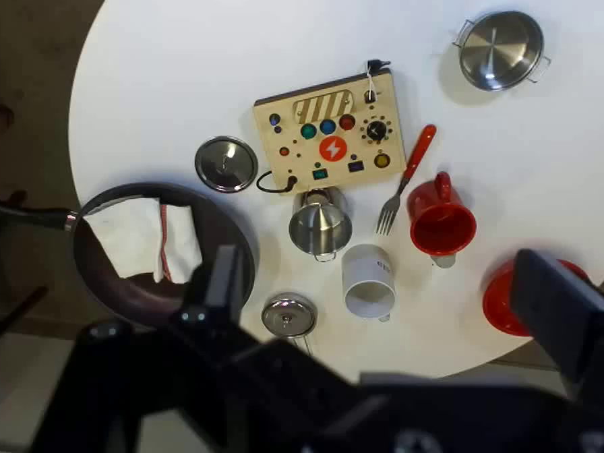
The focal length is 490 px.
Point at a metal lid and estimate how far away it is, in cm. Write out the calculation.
Location: (225, 160)
Opposite edges: (195, 164), (257, 164)
Size in pixels = 257 − 195 = 62 px
Actual size ≈ 9.9 cm
Distance = focal length × actual size / size in pixels = 490 × 9.9 / 62 = 78.2 cm
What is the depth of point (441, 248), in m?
0.723
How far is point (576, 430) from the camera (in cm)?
7.5
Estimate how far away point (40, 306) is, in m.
2.059
